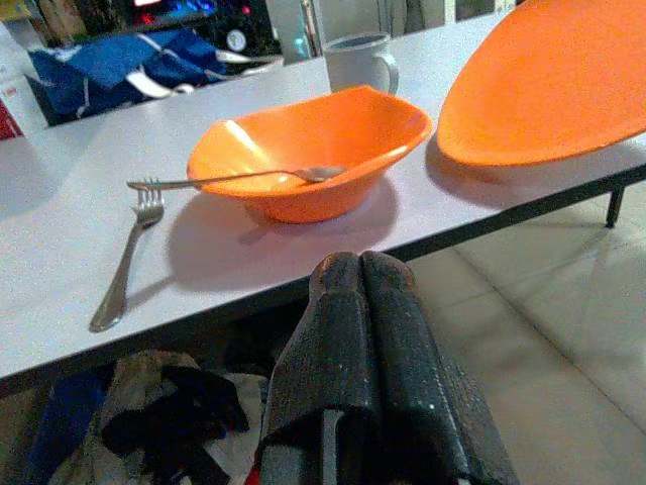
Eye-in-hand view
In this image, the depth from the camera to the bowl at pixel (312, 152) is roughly 37.2 cm.
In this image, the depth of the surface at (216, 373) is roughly 77.8 cm.
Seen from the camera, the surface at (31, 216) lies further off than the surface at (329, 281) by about 33.7 cm.
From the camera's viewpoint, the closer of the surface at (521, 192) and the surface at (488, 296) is the surface at (521, 192).
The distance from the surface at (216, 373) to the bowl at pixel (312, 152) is 55.6 cm.
